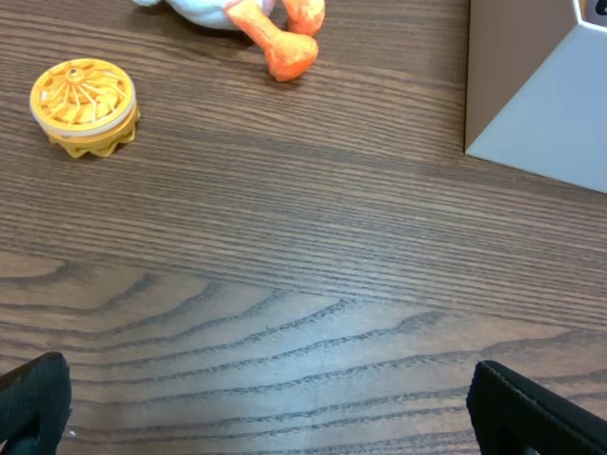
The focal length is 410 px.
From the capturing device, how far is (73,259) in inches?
7.30

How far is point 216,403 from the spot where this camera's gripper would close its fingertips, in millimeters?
91

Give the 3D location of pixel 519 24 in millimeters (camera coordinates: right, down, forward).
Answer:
(118, -111, 233)

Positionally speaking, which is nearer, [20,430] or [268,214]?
[20,430]

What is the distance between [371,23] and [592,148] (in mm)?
165

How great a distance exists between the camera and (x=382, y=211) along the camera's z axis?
0.230m

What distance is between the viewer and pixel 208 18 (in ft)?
0.770

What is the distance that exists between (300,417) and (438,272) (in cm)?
10.2

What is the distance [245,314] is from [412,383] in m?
0.083

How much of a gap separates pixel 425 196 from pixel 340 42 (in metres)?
0.127

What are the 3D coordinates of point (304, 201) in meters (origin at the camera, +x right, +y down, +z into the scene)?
(0.000, -0.014, 0.223)

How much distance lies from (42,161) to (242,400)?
159 millimetres

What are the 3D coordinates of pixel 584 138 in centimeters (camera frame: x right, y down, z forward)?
(15.0, -4.8, 22.9)

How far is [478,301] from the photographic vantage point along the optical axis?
216mm

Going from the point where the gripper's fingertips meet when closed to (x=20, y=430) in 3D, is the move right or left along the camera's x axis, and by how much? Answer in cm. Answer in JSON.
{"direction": "left", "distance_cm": 4.6}

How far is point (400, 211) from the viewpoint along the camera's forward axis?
0.760ft

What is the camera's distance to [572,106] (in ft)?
0.701

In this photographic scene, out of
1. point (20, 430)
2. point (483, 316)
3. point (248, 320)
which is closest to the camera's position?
point (20, 430)

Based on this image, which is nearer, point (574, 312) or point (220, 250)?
point (220, 250)

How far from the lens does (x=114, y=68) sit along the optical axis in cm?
20.9

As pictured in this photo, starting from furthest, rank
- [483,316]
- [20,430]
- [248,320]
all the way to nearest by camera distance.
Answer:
[483,316], [248,320], [20,430]

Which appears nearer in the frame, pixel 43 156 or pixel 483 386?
pixel 483 386

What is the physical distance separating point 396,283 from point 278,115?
0.392ft

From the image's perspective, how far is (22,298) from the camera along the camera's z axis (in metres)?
0.173

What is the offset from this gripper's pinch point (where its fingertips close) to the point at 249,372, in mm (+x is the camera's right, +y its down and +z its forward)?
(-16, 30, 84)

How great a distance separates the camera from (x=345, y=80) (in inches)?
10.64

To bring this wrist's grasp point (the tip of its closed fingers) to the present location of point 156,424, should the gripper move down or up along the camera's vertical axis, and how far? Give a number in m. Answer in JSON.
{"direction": "down", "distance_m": 0.047}
